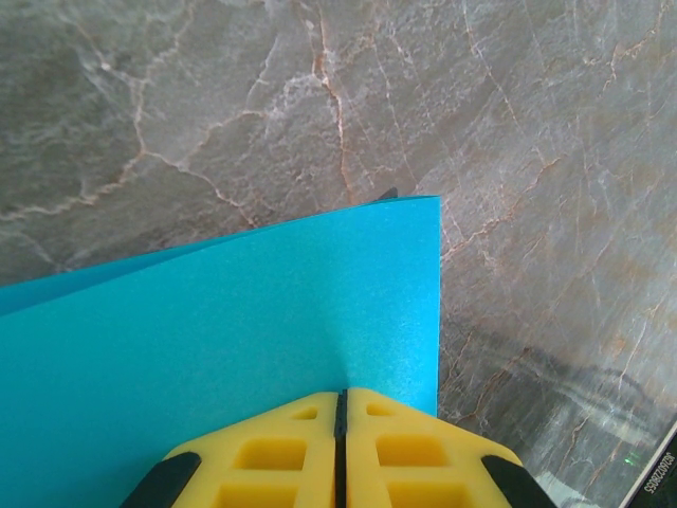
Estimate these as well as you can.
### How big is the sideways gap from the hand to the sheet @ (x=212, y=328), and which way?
Relative to the jaws, the side-to-side position of the sheet @ (x=212, y=328) is 2.0 cm to the left.

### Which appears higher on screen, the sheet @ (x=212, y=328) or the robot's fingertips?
The sheet @ (x=212, y=328) is higher in the picture.

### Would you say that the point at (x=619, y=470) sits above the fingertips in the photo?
No.

